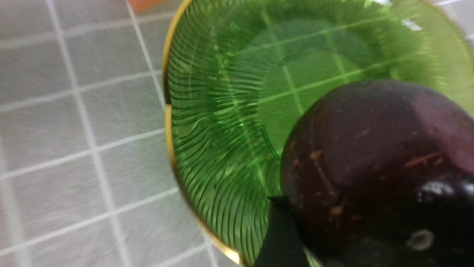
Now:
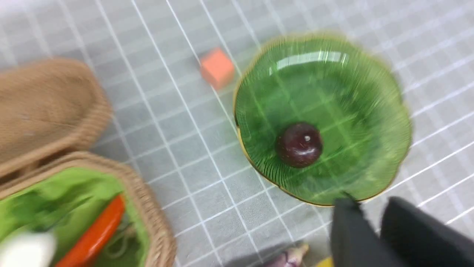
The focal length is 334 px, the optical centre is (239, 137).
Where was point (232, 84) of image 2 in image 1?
[170, 3]
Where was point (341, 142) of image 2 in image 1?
hidden
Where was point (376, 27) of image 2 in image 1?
out of view
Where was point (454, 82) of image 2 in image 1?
out of view
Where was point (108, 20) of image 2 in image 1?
out of view
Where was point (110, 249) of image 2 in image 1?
out of view
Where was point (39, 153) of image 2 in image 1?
out of view
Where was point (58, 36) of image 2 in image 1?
out of view
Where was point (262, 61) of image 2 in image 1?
out of view
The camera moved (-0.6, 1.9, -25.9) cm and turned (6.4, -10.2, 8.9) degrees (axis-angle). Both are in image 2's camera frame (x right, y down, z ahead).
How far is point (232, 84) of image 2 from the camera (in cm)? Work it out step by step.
Same point in image 1: (170, 3)
Lens distortion: small
With the camera's turn undone = (170, 3) rotated by (-6.4, 10.2, -8.9) degrees = (216, 54)
Parallax in y = 54 - 84 = -30 px
Pixels from centre = 54 - 137 = -83 px
Depth = (focal length × move down - pixels from centre × move ahead) / parallax = (334 × 1.9 - (-83) × (-25.9)) / (-30) = (634.6 - 2149.7) / (-30) = -1515.1 / (-30) = 50.5 cm
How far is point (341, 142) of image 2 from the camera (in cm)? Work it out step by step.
Same point in image 1: hidden, so can't triangulate
Estimated depth ≈ 49.7 cm
